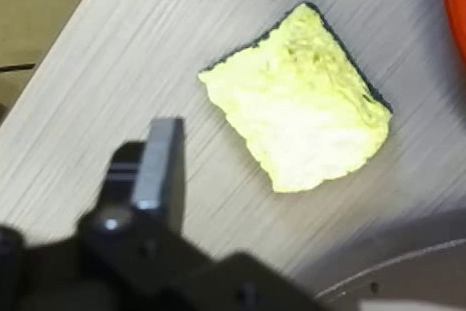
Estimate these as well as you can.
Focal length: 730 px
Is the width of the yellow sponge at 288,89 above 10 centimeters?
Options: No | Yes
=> No
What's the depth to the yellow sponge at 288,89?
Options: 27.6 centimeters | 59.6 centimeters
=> 27.6 centimeters
